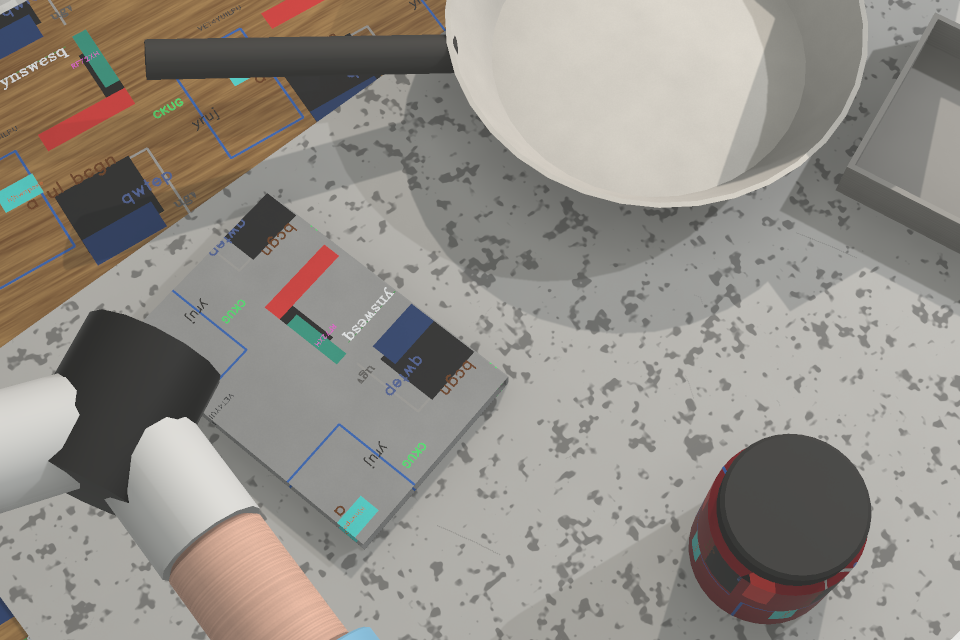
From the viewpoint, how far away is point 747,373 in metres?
0.838

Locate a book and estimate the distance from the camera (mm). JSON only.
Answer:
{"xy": [325, 368], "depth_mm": 825}

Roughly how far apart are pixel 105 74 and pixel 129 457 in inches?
13.98

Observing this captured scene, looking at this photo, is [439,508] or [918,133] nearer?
[439,508]

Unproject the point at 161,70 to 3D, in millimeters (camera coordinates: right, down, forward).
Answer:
(-172, -135, 829)

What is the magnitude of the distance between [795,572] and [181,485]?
28.0cm

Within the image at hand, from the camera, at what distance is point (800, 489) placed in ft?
2.346

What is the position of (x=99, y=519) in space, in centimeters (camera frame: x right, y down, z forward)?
(-20.0, 10.5, 80.5)

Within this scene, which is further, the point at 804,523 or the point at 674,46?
the point at 674,46

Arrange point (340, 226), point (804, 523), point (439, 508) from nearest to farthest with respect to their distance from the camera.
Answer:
point (804, 523), point (439, 508), point (340, 226)

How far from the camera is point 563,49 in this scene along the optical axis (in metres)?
0.910

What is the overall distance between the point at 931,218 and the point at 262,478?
1.291 ft

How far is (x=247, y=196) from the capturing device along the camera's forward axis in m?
0.877

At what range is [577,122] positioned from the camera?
0.892 metres

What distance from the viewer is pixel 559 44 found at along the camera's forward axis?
911 millimetres

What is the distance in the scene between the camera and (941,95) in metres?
0.901

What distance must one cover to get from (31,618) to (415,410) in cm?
22.4

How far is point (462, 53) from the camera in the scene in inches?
34.33
